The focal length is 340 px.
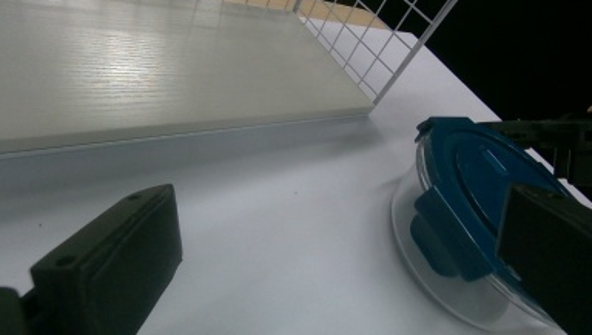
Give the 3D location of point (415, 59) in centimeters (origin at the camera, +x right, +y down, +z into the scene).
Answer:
(17.6, -15.9, 49.1)

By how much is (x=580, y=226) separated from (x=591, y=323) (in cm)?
1.9

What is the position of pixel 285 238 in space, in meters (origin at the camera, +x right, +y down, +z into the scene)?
(-0.006, 0.042, 0.197)

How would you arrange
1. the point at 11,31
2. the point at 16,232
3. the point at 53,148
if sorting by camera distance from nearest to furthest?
the point at 16,232
the point at 53,148
the point at 11,31

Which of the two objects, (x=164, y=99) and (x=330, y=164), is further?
(x=330, y=164)

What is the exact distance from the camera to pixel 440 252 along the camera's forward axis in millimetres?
203

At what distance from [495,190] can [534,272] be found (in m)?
0.152

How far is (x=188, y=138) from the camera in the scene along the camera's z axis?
0.702ft

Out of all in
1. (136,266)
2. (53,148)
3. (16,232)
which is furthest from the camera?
(53,148)

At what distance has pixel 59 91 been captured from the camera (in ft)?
0.598

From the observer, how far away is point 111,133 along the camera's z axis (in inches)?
7.15

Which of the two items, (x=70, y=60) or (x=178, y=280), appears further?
(x=70, y=60)

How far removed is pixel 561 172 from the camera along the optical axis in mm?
262

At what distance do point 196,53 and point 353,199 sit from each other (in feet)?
0.524

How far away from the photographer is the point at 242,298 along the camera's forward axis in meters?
0.164

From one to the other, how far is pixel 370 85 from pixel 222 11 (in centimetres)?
17.2

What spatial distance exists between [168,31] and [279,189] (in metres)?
0.149

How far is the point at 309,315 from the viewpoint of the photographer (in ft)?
0.565

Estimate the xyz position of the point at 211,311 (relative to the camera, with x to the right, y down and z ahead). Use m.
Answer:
(-0.039, 0.067, 0.154)

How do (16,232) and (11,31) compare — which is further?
(11,31)

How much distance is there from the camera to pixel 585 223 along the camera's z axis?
68 millimetres

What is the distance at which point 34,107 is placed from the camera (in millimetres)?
170

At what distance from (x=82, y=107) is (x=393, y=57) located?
1.276 feet
